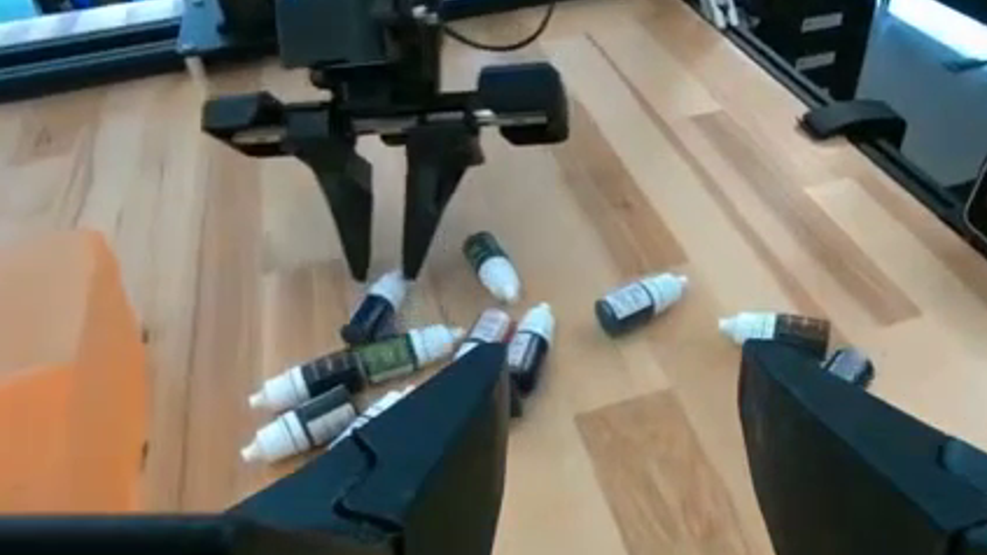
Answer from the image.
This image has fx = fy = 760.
Looking at this frame, how far are the fingertips from the bottle near <635, 301>, in millimeters? A rough figure will do. Number only.
=> 248
